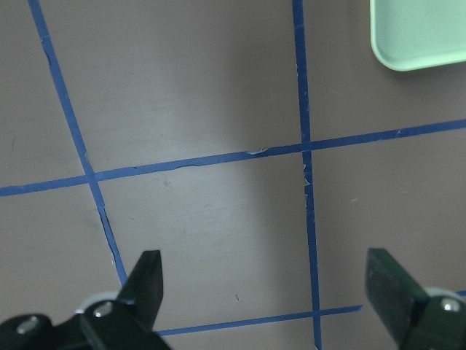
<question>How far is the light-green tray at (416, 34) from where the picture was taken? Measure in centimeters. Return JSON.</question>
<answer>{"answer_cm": 32.9}</answer>
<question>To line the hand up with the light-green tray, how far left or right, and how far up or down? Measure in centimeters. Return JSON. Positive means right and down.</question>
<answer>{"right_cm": 15.6, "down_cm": -13.5}</answer>
